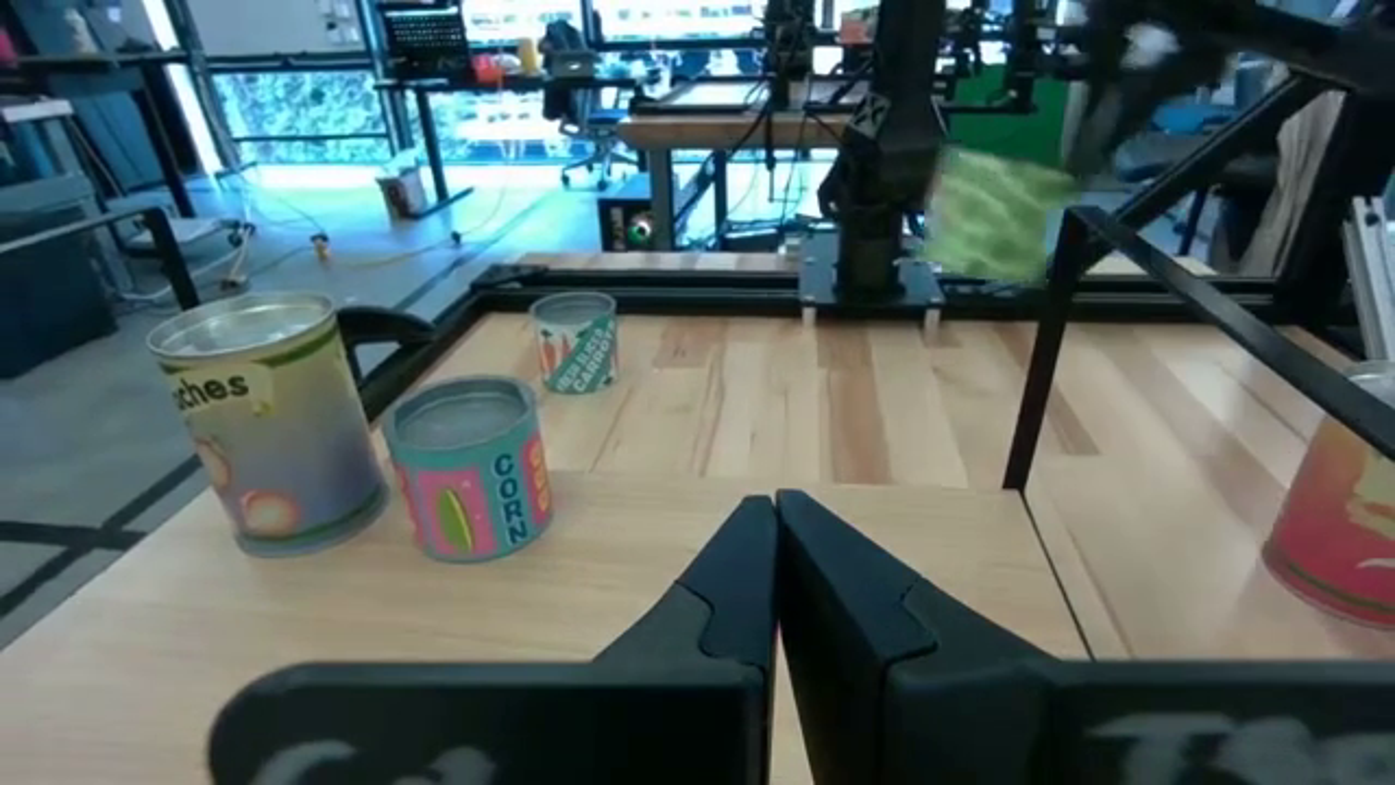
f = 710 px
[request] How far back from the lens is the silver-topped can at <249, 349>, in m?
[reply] 0.265
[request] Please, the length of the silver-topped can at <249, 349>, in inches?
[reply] 4.4
